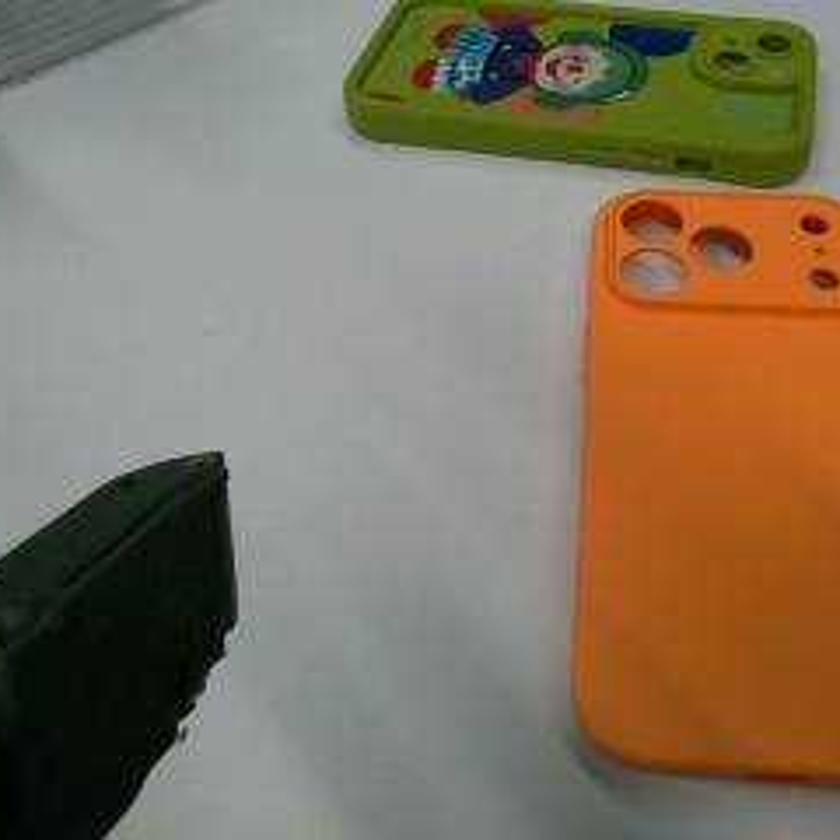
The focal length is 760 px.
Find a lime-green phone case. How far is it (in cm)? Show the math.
Location: (610, 85)
Edges: (356, 64), (813, 107)
Span in the image = √((813 - 356)² + (107 - 64)²) = 459 px
Real span ≈ 14.9 cm
Distance = focal length · real span / span in the image = 760 · 14.9 / 459 = 24.7 cm
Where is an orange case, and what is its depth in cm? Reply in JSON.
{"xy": [775, 656], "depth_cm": 14.2}
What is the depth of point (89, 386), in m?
0.201
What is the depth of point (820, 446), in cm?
16.7
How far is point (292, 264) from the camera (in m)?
0.223
